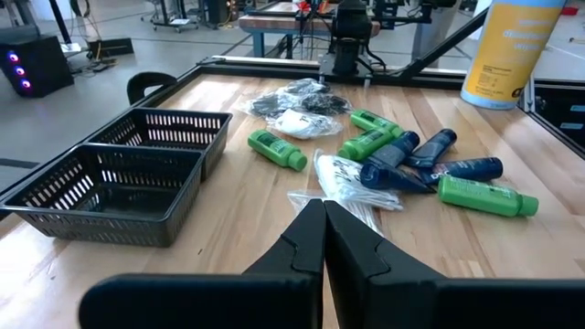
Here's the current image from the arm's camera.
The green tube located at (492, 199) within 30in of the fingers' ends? Yes.
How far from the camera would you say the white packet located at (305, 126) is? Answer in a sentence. The z-distance from the camera to the white packet located at (305, 126) is 19.1in.
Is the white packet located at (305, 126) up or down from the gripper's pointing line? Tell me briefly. Move the gripper down.
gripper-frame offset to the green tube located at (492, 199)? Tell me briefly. You'd move 8.6in to the right, 3.8in down and 8.2in forward.
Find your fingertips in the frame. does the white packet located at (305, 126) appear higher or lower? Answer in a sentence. The white packet located at (305, 126) is higher in the frame.
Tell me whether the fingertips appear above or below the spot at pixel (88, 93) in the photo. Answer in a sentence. The fingertips appear below the spot at pixel (88, 93) in the photo.
